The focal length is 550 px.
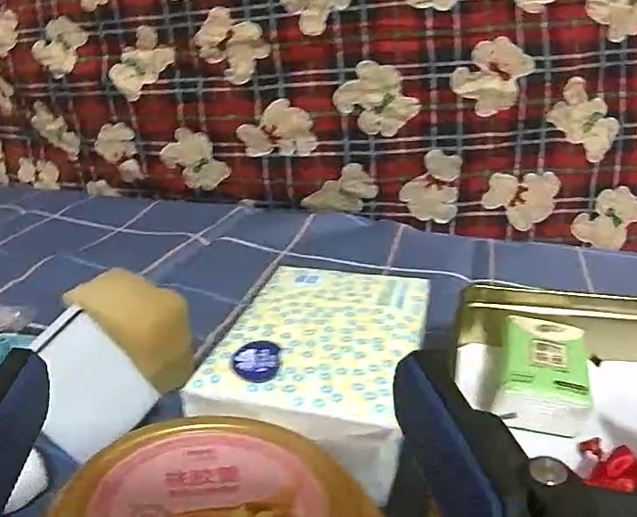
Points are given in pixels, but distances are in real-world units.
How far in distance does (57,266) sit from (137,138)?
7.75 inches

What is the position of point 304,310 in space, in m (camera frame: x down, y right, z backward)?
(0.026, -0.007, -0.274)

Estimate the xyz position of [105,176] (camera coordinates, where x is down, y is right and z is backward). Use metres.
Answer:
(-0.096, -0.249, -0.605)

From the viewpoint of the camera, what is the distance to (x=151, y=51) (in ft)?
1.655

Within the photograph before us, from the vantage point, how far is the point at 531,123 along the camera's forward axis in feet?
1.532

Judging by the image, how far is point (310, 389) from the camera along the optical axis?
0.218 m

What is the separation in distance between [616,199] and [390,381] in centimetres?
38.2

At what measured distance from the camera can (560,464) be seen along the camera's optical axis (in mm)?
82

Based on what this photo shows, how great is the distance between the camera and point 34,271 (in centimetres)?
40.6

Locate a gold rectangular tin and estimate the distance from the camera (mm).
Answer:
(606,390), 281 mm

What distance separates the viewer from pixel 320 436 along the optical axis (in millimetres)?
212

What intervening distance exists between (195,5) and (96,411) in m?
0.394

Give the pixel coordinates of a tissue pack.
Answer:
(320, 373)

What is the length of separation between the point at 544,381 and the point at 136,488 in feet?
0.621

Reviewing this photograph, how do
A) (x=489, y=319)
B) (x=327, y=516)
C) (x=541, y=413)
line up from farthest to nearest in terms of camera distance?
(x=489, y=319) → (x=541, y=413) → (x=327, y=516)

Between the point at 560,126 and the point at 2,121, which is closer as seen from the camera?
the point at 560,126

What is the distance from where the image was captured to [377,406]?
0.691 ft

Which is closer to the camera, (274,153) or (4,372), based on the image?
(4,372)

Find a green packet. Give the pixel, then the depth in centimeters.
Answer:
(548, 368), 25.7 centimeters

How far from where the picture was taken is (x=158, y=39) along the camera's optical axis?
1.626 ft
